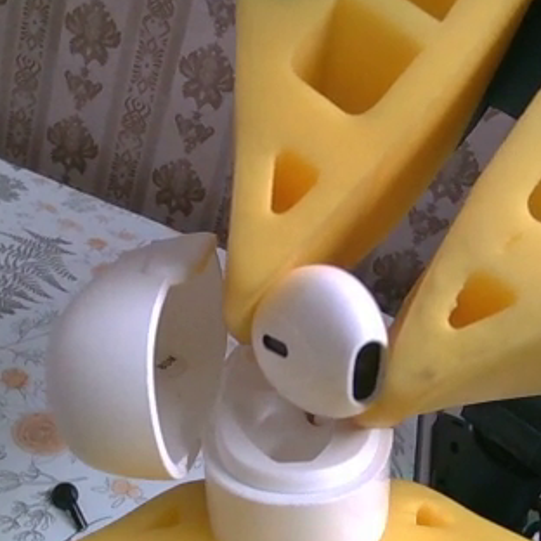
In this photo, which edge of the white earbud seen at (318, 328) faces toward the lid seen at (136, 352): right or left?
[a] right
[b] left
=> [b]
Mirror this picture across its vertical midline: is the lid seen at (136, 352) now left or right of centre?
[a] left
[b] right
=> [b]
